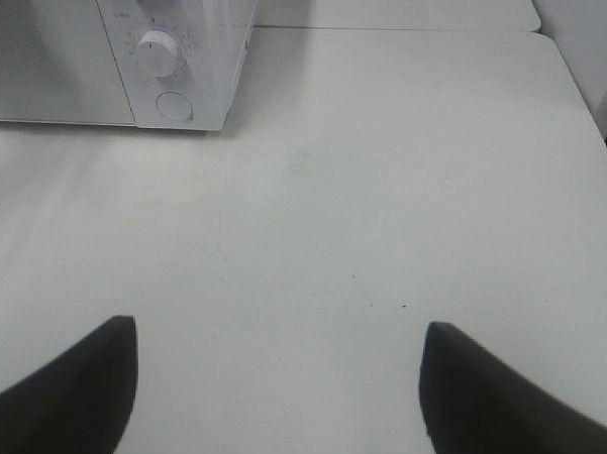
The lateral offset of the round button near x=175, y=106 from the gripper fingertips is 4.0 inches left.
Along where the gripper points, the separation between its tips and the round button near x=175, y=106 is 16.5 inches.
